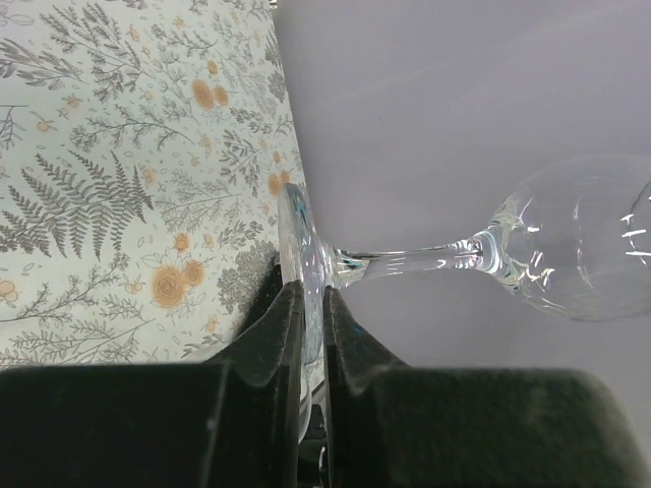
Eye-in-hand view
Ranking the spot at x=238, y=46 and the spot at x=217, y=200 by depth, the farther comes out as the spot at x=238, y=46.
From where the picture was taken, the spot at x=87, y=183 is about 37 cm away.
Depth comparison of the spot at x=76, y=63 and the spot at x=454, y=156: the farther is the spot at x=454, y=156.
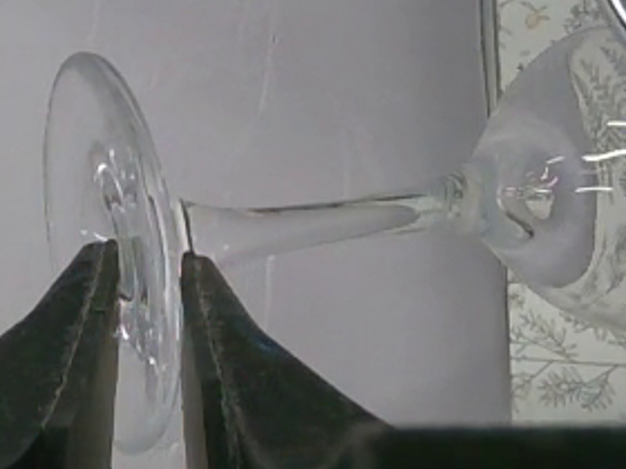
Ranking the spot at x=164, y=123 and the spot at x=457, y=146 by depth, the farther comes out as the spot at x=457, y=146.
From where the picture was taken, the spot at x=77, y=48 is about 43 cm away.
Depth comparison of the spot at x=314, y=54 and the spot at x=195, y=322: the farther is the spot at x=314, y=54.
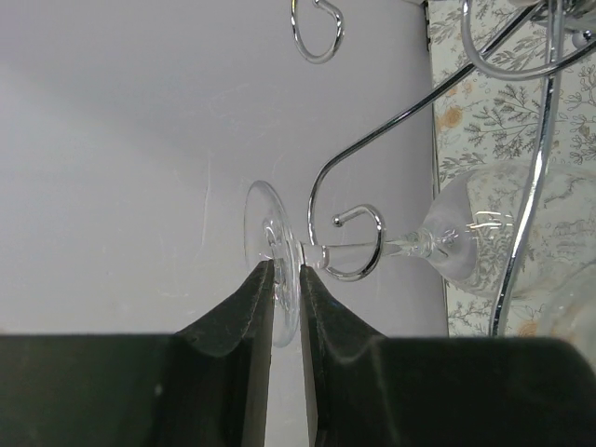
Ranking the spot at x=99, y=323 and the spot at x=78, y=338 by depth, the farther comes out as the spot at x=99, y=323.
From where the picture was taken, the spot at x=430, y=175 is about 56 cm away.
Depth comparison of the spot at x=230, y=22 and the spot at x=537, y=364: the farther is the spot at x=230, y=22.
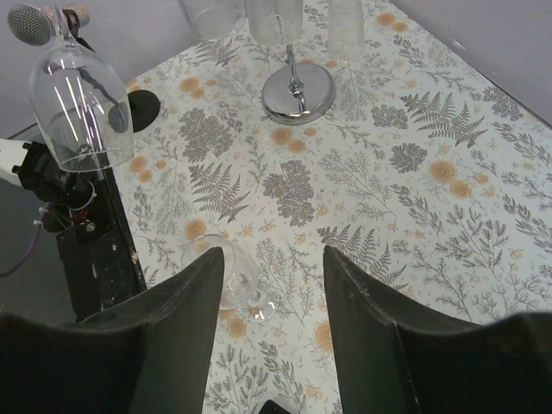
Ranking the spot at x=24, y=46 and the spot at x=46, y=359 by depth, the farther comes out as the spot at x=24, y=46.
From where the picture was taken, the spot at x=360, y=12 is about 47 cm away.
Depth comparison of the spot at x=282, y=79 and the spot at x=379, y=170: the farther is the spot at x=282, y=79.
